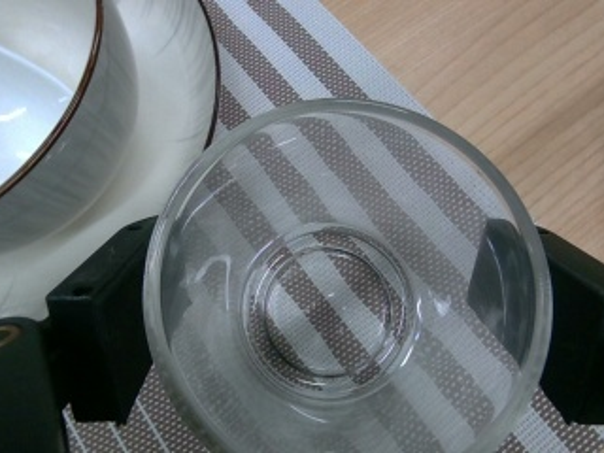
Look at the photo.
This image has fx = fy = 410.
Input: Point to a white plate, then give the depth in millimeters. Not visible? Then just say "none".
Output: [167, 93], 178 mm
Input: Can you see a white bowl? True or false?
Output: true
